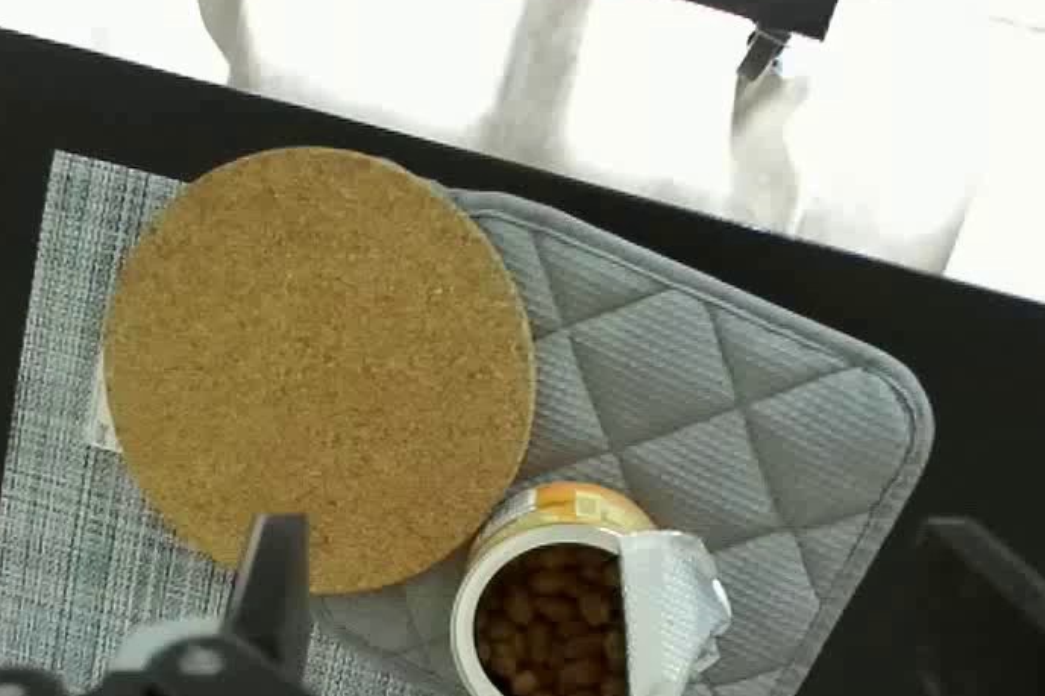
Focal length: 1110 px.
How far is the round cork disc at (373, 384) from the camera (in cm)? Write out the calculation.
Actual size ≈ 18.0 cm
Opposite edges: (112, 301), (528, 433)
Size in pixels = √((528 - 112)² + (433 - 301)²) = 436 px
Distance from the camera = focal length · actual size / size in pixels = 1110 · 18.0 / 436 = 45.8 cm
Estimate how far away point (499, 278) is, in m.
0.417
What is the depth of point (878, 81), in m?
1.066
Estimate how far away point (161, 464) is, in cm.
47.1
